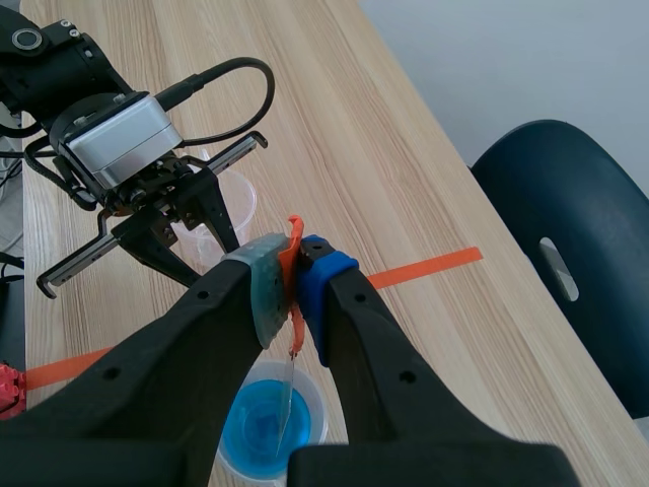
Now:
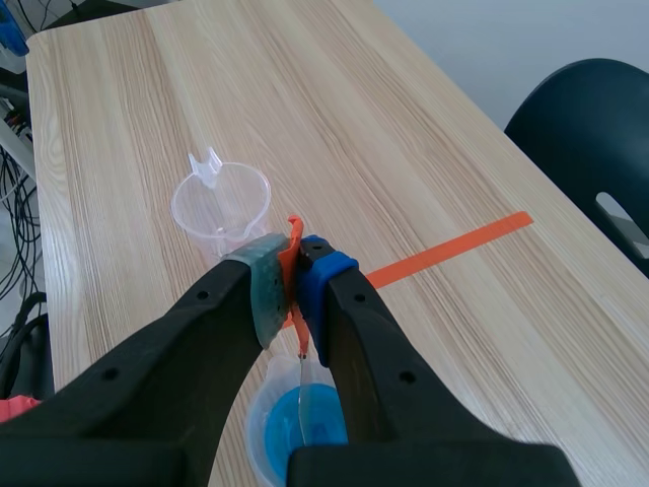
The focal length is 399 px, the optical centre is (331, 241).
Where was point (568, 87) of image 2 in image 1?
[531, 141]
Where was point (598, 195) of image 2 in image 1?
[542, 239]
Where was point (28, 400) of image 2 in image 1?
[3, 367]
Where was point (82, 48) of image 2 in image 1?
[80, 17]
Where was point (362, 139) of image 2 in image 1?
[344, 158]
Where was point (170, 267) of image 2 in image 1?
hidden
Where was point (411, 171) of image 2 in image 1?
[384, 196]
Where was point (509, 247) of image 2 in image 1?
[459, 278]
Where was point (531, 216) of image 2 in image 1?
[482, 252]
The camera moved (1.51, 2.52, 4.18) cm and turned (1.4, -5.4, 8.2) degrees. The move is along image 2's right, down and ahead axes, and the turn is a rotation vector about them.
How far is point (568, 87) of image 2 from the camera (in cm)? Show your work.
In image 1: (531, 141)
Lens distortion: small
With the camera's turn undone = (531, 141) rotated by (-1.4, 5.4, -8.2) degrees = (562, 115)
Shift in y = 115 − 87 = 28 px
Pixels from centre = 115 − 241 = -126 px
Depth = (focal length × move down − pixels from centre × move ahead) / shift = (399 × 2.52 − (-126) × 4.18) / 28 = (1005.48 − (-526.68)) / 28 = 1532.16 / 28 = 54.7 cm
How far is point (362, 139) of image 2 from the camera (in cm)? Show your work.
In image 1: (344, 158)
Lens distortion: small
With the camera's turn undone = (344, 158) rotated by (-1.4, 5.4, -8.2) degrees = (370, 164)
Shift in y = 164 − 139 = 25 px
Pixels from centre = 164 − 241 = -77 px
Depth = (focal length × move down − pixels from centre × move ahead) / shift = (399 × 2.52 − (-77) × 4.18) / 25 = (1005.48 − (-321.86)) / 25 = 1327.34 / 25 = 53.1 cm
